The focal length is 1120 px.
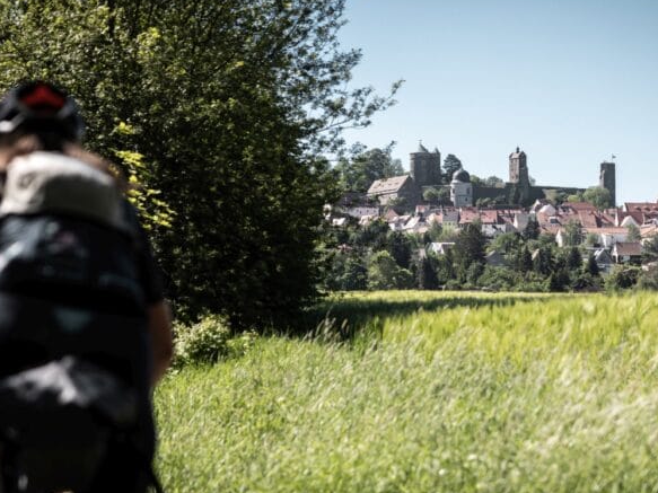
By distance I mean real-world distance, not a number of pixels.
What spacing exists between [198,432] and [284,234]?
47.8ft

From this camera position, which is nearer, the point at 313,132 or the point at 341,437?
the point at 341,437

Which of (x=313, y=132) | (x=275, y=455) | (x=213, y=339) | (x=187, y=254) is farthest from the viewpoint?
(x=313, y=132)

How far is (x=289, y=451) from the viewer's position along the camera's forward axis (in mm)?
7553

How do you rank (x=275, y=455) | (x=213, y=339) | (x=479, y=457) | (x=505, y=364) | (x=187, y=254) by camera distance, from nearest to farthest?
1. (x=479, y=457)
2. (x=275, y=455)
3. (x=505, y=364)
4. (x=213, y=339)
5. (x=187, y=254)

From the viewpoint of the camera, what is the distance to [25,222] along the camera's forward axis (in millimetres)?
2747

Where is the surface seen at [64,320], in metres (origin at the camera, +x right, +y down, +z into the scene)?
(-0.62, 0.17, 2.64)

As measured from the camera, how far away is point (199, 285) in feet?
71.7

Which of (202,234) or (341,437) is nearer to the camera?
(341,437)

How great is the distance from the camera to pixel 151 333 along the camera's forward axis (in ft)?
10.1

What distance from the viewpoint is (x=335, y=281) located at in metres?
27.1

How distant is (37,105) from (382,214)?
29.4 m

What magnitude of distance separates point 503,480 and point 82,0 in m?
18.4

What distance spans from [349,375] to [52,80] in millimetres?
12129

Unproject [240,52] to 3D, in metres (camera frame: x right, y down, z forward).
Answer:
(-1.87, -4.13, 24.05)

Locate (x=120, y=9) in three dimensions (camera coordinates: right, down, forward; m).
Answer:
(-3.97, -4.51, 21.62)

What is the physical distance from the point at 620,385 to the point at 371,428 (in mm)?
1868

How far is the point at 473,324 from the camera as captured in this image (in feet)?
42.7

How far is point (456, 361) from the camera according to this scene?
9.53 metres

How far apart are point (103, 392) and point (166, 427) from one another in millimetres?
7518

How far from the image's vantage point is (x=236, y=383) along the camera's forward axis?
37.2 feet

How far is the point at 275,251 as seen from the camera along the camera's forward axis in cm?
2309

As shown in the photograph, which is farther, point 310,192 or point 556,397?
point 310,192
